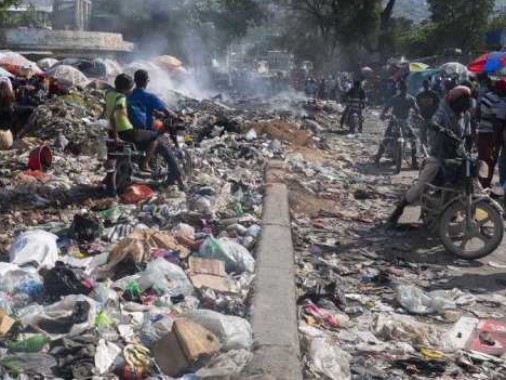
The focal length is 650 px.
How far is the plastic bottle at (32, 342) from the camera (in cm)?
393.0
